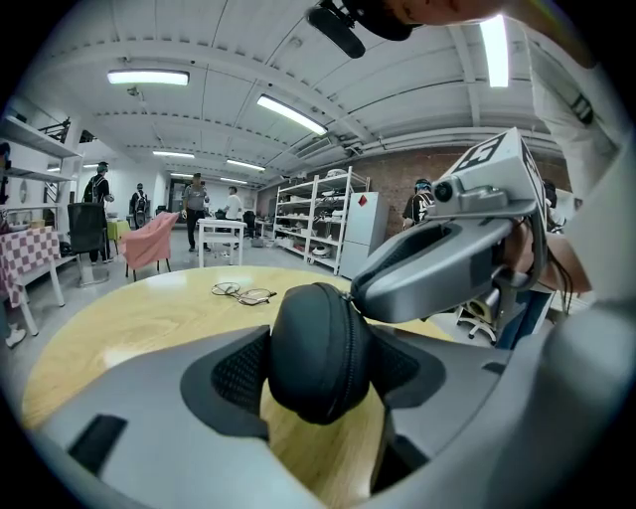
Question: Distance of point <412, 191> from the lens? Don't use digits.
Answer: two hundred twenty-four centimetres

Question: depth of point <252, 255>
Don't use digits.
Answer: three hundred forty-two centimetres

Question: Please report the distance between the lens and point <362, 129>. Don't use digits.
Answer: two hundred thirty-one centimetres

Question: Compare the depth of point <277, 219> and point <402, 223>. Which is farther?
Answer: point <277, 219>

